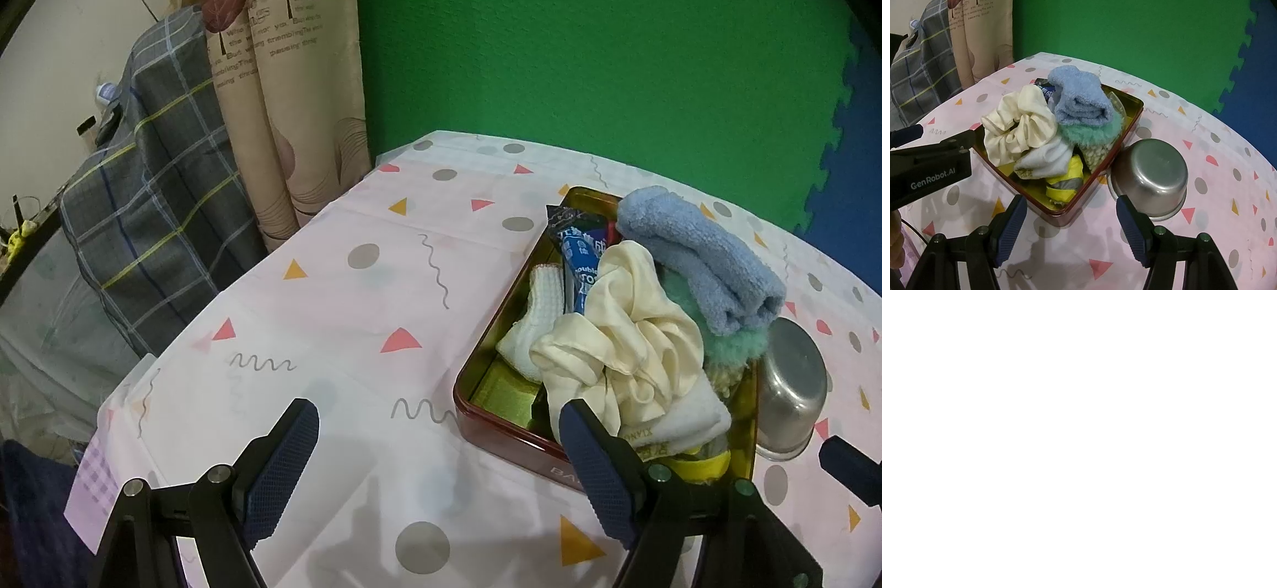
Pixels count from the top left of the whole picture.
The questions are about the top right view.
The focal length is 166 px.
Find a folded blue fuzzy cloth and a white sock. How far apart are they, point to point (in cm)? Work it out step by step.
Folded blue fuzzy cloth: pixel (1079, 102), depth ≈ 15.6 cm
White sock: pixel (1046, 161), depth ≈ 16.4 cm
Gap across the image ≈ 6.5 cm
Depth gap = 16.4 - 15.6 = 0.8 cm
Total distance = sqrt(gap across the image^2 + depth gap^2) = sqrt(6.5^2 + 0.8^2) = 6.5 cm
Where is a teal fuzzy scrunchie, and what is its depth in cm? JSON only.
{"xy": [1092, 132], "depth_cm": 17.2}
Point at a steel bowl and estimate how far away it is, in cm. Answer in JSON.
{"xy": [1152, 173], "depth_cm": 18.1}
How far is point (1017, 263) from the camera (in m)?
0.151
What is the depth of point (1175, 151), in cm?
20.2
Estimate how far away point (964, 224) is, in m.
0.174
